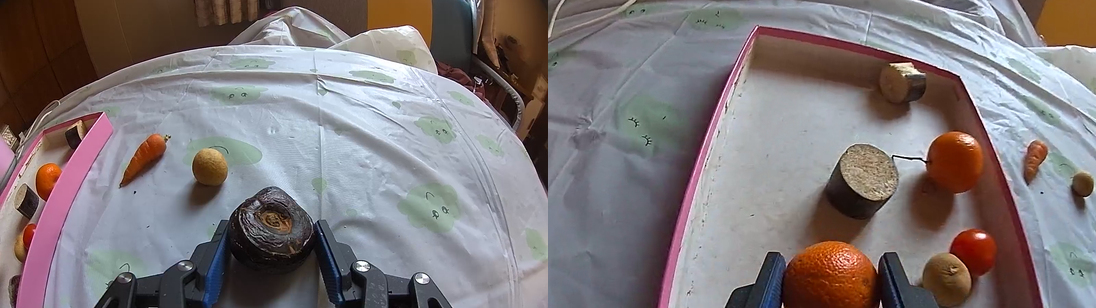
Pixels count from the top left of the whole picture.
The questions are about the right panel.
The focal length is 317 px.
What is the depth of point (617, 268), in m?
0.131
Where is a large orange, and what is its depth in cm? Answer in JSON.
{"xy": [831, 289], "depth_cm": 10.1}
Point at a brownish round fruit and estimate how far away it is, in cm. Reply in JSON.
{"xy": [946, 279], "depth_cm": 14.4}
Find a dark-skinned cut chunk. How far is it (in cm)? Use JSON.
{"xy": [862, 186], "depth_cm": 16.1}
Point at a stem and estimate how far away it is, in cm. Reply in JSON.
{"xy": [910, 158], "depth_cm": 21.8}
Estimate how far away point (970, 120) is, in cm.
23.6
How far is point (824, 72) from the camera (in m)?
0.252
